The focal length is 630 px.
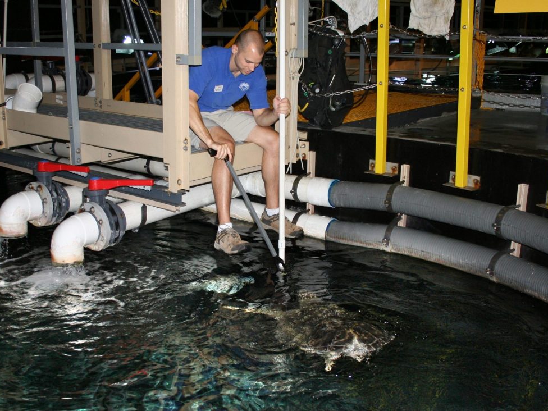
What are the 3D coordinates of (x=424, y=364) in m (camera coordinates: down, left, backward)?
(0.83, -0.78, -3.32)

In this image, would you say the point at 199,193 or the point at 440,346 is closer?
the point at 440,346

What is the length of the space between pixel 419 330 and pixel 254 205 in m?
2.42

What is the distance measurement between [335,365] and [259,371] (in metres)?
0.40

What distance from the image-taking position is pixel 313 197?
5402mm

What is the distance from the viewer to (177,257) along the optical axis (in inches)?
192

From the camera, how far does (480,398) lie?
9.88 ft

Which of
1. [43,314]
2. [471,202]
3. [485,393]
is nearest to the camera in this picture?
[485,393]

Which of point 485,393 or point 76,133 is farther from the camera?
point 76,133

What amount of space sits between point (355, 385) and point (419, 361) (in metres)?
0.44

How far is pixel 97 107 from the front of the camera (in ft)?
19.5

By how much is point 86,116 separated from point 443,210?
294 cm

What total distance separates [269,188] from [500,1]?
7.18 feet

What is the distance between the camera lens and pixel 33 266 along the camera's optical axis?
15.1 feet

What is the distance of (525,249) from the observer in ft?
14.7

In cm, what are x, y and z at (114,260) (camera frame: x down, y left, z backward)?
(42, 122, -479)

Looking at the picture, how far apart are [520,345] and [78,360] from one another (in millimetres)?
2408

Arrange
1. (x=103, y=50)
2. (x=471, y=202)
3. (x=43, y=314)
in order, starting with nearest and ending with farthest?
(x=43, y=314)
(x=471, y=202)
(x=103, y=50)

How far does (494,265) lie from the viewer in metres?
4.30

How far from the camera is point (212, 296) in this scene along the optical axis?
163 inches

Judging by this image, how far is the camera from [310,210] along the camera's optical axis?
5.78 metres

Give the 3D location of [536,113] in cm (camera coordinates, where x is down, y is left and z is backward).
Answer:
(-95, -272, -664)
